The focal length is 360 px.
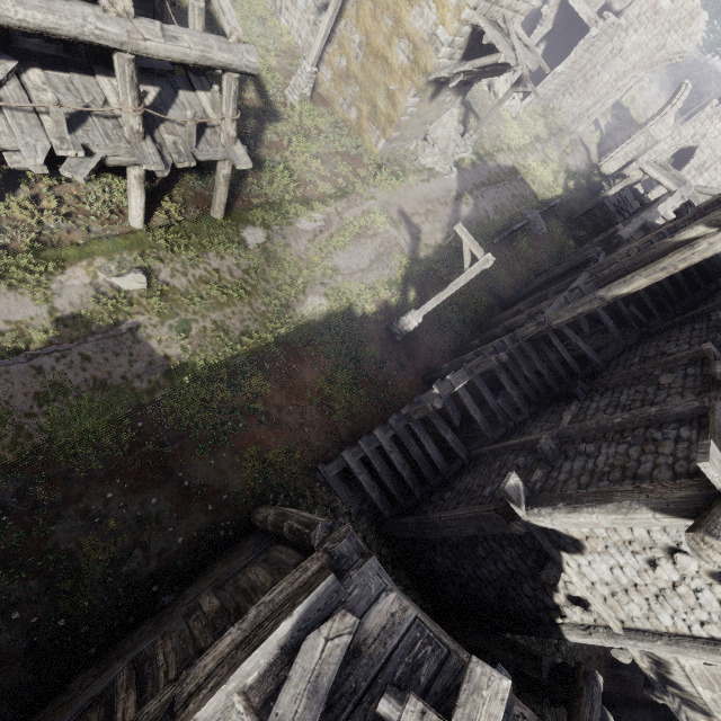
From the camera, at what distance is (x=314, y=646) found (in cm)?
375

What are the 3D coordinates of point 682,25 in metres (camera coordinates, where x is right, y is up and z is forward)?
(22.68, 23.63, 25.42)

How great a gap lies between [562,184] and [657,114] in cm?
1006

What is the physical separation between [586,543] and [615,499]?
118cm

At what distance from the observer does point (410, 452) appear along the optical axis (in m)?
10.3

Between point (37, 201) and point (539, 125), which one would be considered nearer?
point (37, 201)

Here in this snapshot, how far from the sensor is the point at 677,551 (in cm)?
523

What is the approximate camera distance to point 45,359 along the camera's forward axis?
27.1 feet

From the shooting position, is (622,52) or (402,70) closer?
(402,70)

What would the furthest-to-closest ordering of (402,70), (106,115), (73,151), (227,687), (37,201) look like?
(402,70), (37,201), (106,115), (73,151), (227,687)

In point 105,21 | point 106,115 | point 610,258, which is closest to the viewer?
point 105,21

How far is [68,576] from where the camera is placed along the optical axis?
23.3 ft

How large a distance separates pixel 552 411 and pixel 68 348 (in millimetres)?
12391

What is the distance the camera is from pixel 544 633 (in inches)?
297

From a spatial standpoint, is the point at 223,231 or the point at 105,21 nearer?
the point at 105,21

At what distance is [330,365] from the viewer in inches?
481

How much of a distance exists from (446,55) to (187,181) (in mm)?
11482

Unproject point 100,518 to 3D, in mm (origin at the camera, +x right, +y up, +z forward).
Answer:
(-5577, -3399, 7742)

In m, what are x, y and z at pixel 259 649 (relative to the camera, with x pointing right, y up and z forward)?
(-1.05, -3.01, 3.75)

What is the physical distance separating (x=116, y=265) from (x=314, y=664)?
10502 millimetres

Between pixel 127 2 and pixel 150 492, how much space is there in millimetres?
9949

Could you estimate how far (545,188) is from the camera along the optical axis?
83.8 feet

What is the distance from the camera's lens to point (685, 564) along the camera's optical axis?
16.9 feet
